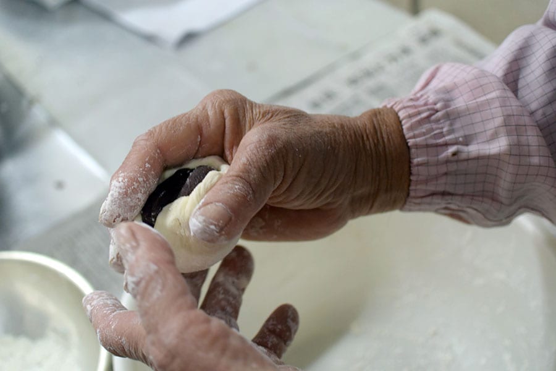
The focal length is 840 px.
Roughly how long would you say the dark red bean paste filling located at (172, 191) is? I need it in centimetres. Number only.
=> 4.2
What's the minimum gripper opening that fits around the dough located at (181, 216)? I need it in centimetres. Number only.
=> 5.3
